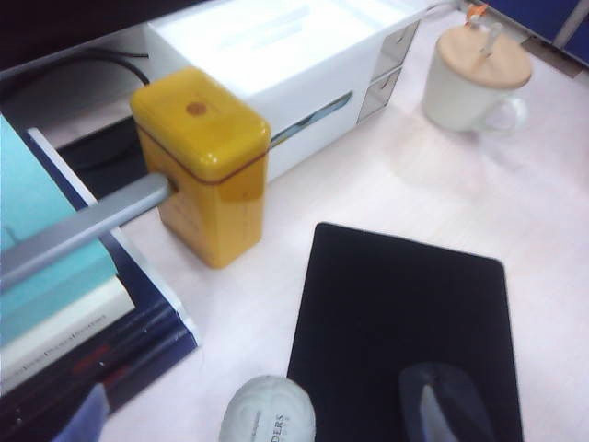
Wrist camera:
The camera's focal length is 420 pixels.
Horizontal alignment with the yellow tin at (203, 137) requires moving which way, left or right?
Left.
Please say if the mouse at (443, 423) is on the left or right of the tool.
Right.
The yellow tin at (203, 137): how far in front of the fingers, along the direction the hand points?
0.187 meters.
